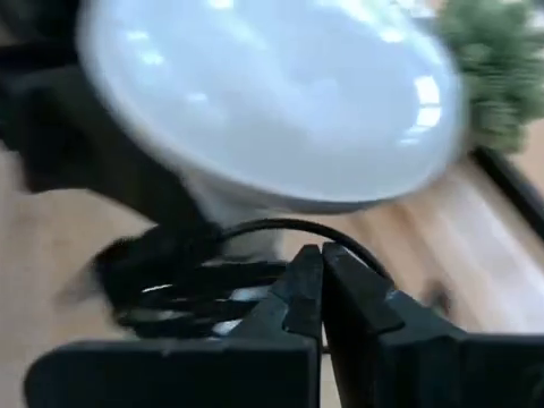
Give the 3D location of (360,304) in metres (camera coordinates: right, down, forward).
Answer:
(0.017, 0.019, 0.069)

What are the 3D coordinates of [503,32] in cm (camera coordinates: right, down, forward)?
(17.6, -13.0, 27.1)

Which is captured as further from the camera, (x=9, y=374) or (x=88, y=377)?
(x=9, y=374)

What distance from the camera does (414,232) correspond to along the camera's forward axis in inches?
12.28

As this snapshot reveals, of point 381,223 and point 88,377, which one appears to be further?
point 381,223

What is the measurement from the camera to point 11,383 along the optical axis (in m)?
0.168

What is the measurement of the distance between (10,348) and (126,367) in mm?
187

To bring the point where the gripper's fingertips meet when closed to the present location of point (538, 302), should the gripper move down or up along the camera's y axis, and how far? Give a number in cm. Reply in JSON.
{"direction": "down", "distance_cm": 6.5}

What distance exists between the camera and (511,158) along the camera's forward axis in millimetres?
436

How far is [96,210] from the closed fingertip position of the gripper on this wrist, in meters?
0.180

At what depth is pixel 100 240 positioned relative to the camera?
22.4cm

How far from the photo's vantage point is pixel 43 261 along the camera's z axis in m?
0.206

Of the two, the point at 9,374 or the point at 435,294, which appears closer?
the point at 9,374

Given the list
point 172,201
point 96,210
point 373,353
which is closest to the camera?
point 373,353

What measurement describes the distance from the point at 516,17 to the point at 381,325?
314mm

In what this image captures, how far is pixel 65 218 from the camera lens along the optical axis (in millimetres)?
227

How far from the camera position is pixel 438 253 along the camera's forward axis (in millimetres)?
305

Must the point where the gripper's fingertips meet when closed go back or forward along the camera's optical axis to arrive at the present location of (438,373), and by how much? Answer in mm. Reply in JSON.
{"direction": "back", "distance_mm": 68}

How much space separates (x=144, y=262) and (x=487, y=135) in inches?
11.10

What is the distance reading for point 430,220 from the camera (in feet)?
1.076

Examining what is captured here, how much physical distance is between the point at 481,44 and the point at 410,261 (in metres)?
0.175

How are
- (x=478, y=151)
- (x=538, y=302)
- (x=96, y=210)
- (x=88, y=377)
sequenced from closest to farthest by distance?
(x=88, y=377) < (x=96, y=210) < (x=538, y=302) < (x=478, y=151)

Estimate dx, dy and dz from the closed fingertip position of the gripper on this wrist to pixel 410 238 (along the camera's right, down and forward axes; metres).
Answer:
(0.103, 0.010, 0.198)

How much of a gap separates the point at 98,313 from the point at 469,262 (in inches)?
11.25

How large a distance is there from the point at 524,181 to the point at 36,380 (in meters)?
0.483

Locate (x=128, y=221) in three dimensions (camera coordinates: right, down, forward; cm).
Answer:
(-9.2, 1.1, 23.9)

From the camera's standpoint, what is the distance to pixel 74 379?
3.6 centimetres
